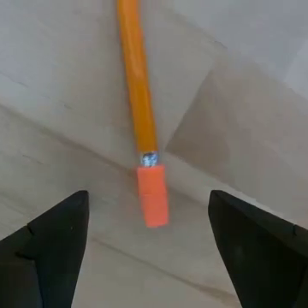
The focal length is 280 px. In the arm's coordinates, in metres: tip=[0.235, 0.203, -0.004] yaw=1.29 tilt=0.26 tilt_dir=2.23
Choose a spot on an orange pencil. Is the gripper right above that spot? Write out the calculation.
Orange pencil: at (136, 77)
Going straight down, the gripper lands at: (144, 202)
Gap right in the image ≈ -0.004 m
Gap up in the image ≈ 0.049 m
Image right, in the arm's axes = (cos(yaw), sin(yaw)) = (cos(1.29), sin(1.29)) = (0.277, 0.961)
Image up, in the arm's axes = (-sin(yaw), cos(yaw)) = (-0.961, 0.277)
Move = gap right × image right + gap up × image up = -0.004 × (0.277, 0.961) + 0.049 × (-0.961, 0.277) = (-0.048, 0.010) m
Goal = tip + move = (0.235, 0.203) + (-0.048, 0.010) = (0.187, 0.213) m
Length of the move = √((-0.048)² + 0.010²) = 0.049 m
Lined up (within 0.02 m)? 0.049 ≥ 0.02, so no
